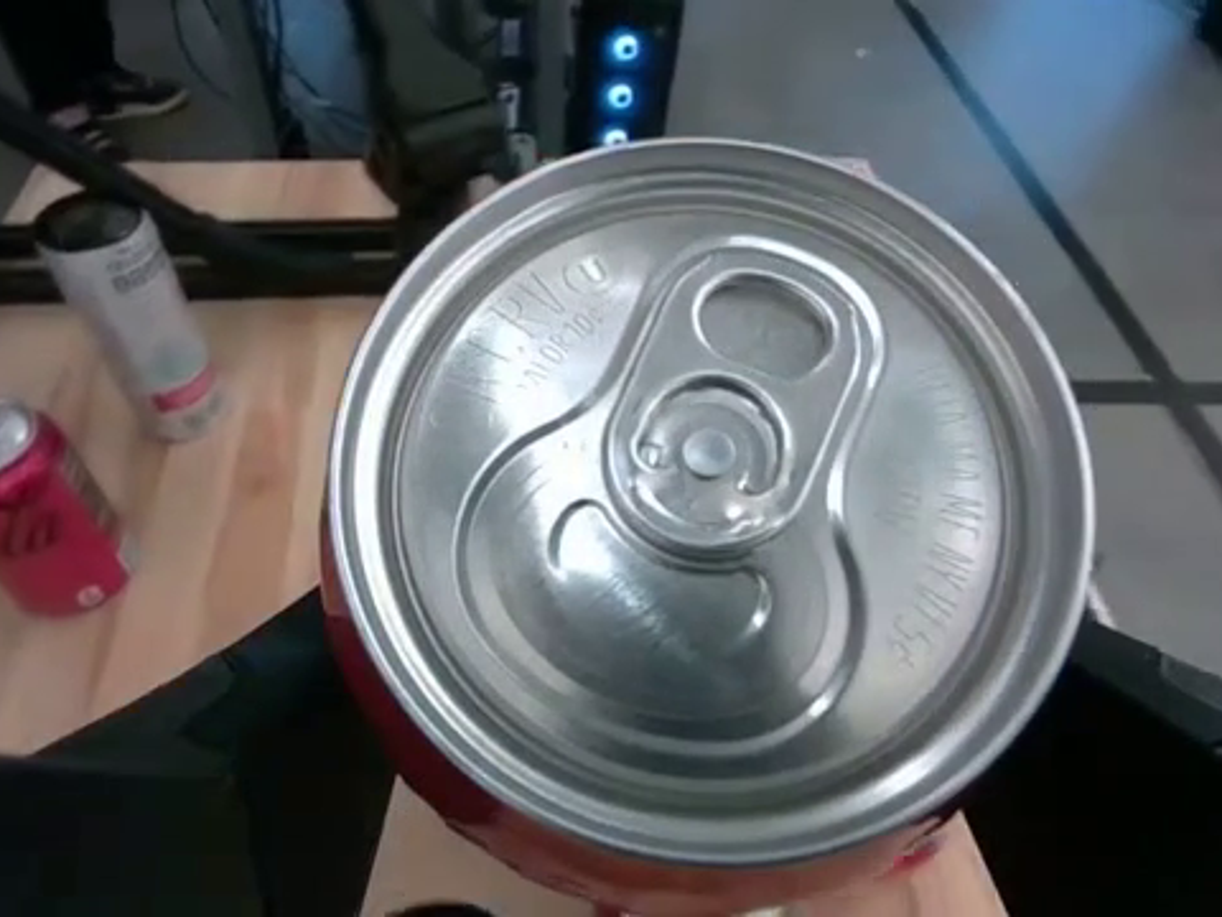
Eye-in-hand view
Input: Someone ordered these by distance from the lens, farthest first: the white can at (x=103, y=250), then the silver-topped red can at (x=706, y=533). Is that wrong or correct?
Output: correct
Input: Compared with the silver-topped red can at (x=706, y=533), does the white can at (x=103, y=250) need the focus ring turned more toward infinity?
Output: yes
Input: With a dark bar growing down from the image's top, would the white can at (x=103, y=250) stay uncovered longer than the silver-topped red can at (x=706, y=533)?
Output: no
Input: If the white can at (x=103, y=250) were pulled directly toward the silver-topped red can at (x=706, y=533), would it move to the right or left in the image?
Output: right
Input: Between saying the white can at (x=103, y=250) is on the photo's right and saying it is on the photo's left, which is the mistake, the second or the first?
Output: the first
